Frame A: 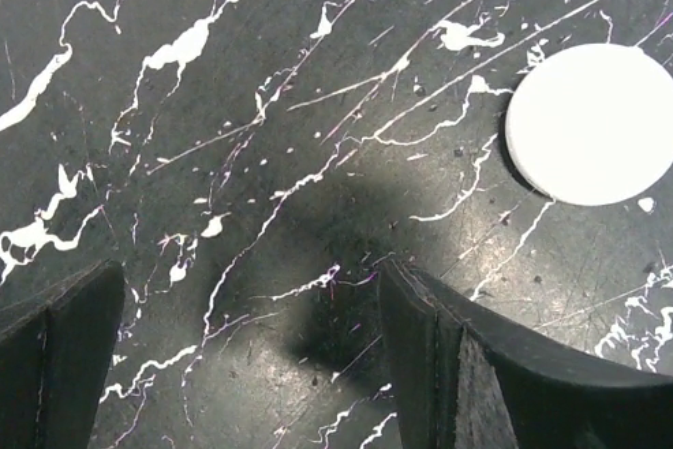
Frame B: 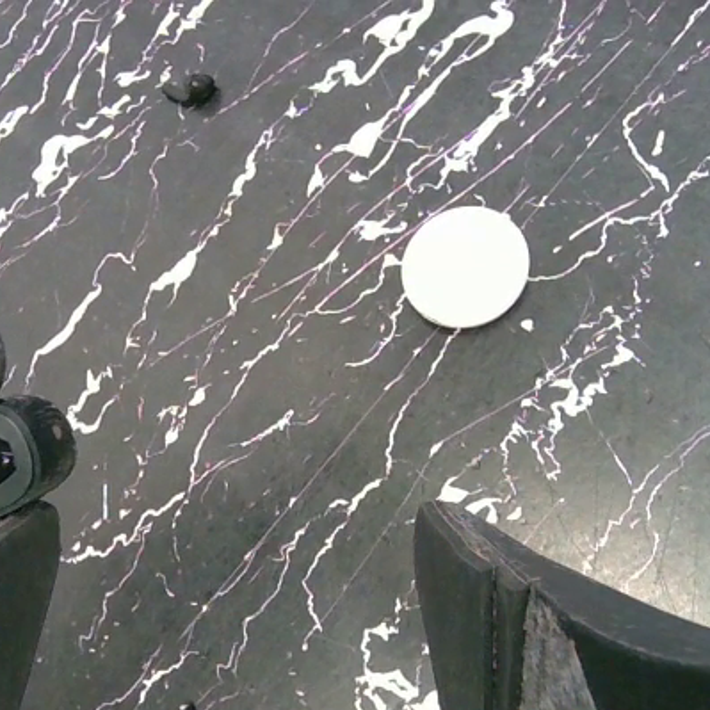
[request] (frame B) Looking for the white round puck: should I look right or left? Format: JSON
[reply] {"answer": "right"}
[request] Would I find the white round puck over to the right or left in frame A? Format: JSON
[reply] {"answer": "right"}
